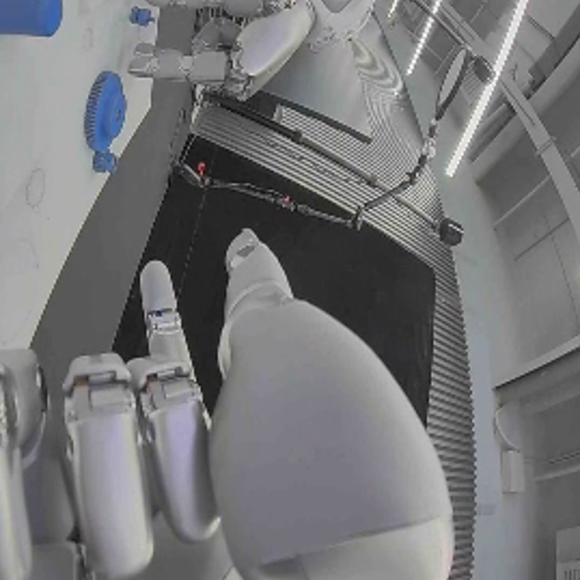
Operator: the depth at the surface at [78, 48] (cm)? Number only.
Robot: 15.0
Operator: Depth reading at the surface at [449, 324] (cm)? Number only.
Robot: 134.8
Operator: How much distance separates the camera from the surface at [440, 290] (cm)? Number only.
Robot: 139.6
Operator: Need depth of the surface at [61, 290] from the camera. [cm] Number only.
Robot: 24.2
